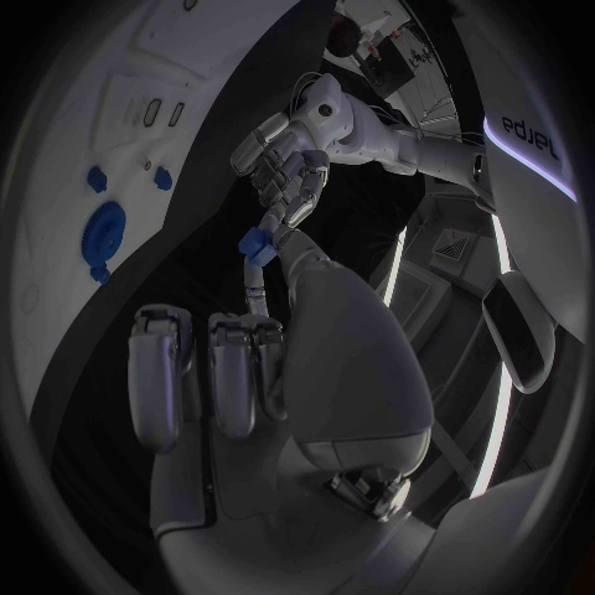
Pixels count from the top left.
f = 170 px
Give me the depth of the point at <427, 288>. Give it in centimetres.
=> 204.0 cm.
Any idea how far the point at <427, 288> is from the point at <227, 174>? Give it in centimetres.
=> 274.8 cm.
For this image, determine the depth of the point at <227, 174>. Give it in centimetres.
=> 45.9 cm.
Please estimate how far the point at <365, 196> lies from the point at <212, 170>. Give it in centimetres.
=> 107.5 cm.
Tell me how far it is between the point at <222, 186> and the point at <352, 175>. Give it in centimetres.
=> 89.0 cm.
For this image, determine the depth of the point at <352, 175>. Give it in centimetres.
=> 98.5 cm.
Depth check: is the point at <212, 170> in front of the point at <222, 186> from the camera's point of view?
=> Yes.
